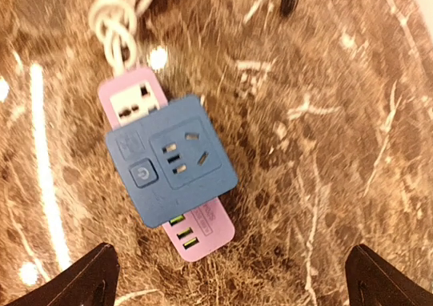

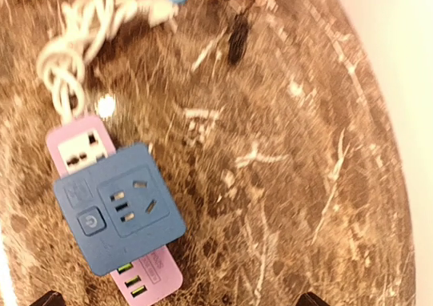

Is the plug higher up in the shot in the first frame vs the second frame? yes
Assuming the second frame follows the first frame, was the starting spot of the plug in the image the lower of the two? no
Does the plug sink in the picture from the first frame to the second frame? yes
